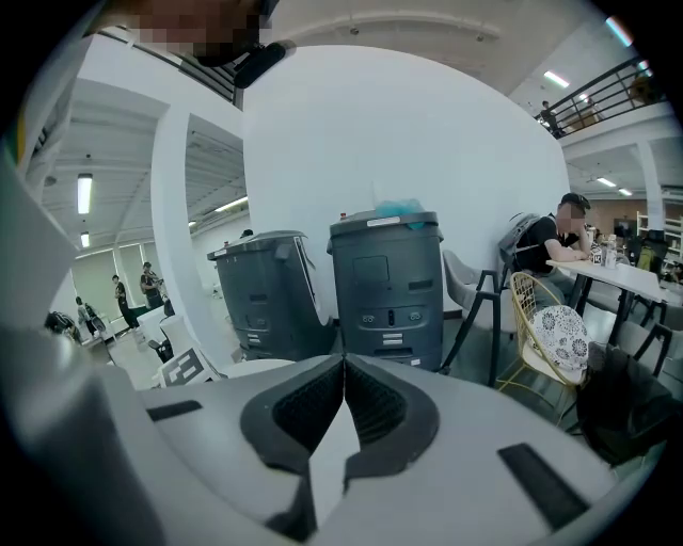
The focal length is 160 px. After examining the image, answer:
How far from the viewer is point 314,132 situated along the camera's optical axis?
1.258 m

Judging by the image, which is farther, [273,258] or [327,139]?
[327,139]

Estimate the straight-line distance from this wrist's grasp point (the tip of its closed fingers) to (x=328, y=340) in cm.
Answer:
139.1

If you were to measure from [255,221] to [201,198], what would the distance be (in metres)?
3.053

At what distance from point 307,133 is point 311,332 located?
5.980ft

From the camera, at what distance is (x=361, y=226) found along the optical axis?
65.5cm

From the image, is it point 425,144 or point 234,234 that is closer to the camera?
point 425,144

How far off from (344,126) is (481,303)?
5.815ft

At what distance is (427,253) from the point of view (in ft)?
2.227

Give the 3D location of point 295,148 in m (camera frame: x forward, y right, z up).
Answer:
(1.332, -0.491, 1.250)

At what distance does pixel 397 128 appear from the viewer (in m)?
1.128

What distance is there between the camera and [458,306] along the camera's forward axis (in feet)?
4.735

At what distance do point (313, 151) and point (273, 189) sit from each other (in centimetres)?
54.8

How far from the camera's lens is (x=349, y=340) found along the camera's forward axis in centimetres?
88.7

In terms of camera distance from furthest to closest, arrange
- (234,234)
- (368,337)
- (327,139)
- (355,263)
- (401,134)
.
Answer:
(234,234) > (327,139) > (401,134) > (368,337) > (355,263)

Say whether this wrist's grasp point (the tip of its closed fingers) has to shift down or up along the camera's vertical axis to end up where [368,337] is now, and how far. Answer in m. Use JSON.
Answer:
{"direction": "down", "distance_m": 0.288}

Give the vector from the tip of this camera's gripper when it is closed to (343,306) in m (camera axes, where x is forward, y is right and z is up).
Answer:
(0.748, 0.000, -0.122)

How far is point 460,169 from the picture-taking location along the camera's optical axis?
1124mm

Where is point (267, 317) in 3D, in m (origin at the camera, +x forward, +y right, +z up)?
(0.911, -0.470, -0.264)

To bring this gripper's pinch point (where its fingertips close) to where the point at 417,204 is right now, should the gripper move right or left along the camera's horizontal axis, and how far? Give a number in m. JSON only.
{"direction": "right", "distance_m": 0.304}

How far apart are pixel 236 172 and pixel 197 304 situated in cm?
280.5

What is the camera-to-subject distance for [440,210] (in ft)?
4.147

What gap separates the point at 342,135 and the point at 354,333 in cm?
165.9

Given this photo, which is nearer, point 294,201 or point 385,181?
point 385,181

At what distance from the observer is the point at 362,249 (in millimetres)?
719

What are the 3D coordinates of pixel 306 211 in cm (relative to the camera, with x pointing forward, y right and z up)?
(147.8, -36.3, 60.4)

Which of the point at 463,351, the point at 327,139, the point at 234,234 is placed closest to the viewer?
the point at 463,351
